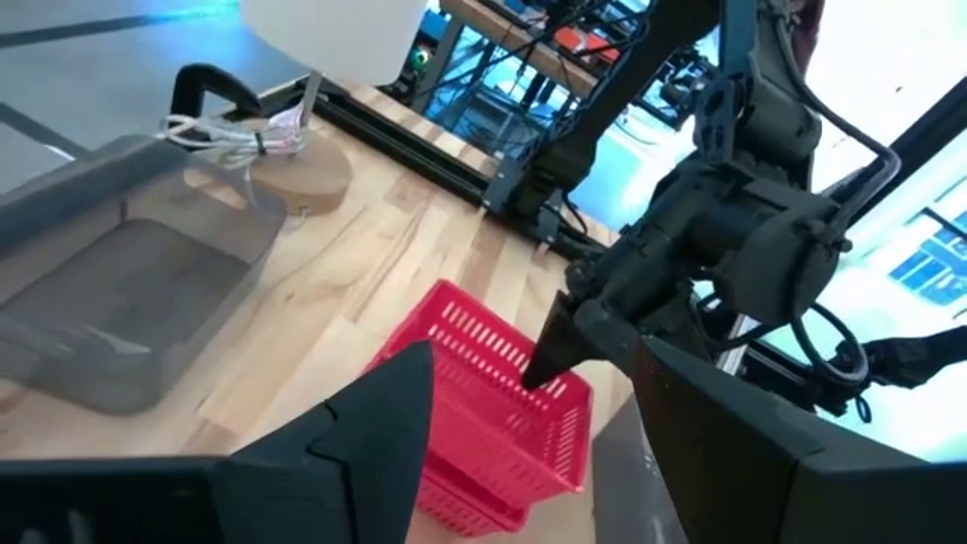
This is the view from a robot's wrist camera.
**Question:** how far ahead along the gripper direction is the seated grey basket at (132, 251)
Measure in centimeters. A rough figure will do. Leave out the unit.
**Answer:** 29

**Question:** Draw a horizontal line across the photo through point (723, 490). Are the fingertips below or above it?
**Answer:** above

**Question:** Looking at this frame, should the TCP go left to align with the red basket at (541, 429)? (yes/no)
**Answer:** no

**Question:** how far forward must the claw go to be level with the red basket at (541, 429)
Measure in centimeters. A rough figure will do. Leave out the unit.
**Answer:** 24

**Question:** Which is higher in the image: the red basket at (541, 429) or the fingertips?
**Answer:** the fingertips

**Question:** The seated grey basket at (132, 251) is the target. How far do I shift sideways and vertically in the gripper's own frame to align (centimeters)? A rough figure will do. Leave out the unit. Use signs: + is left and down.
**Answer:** [+31, +6]

